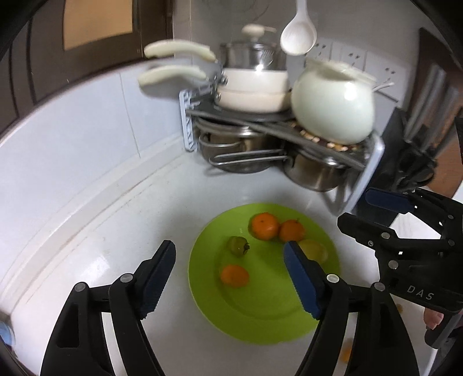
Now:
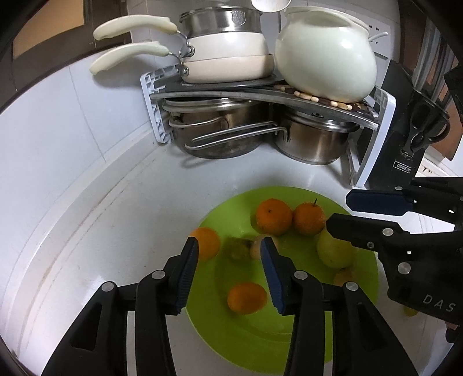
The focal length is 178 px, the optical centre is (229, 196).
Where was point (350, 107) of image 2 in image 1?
[345, 148]
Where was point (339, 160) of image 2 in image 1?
[335, 189]
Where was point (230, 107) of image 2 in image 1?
[249, 136]
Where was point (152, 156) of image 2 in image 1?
[179, 160]
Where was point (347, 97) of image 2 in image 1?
[343, 141]
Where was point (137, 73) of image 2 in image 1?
[177, 88]
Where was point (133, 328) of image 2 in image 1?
hidden
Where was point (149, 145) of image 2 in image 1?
[178, 150]
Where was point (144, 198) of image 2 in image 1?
[169, 194]
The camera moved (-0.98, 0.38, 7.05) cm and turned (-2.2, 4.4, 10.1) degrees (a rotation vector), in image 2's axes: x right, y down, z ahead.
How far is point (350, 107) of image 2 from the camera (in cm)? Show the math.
Match in image 1: (345, 148)
Lens distortion: too large to triangulate
Estimated depth ~ 17.4 cm
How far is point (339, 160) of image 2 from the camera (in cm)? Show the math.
Match in image 1: (335, 189)
Lens distortion: too large to triangulate
Estimated depth ~ 30.5 cm
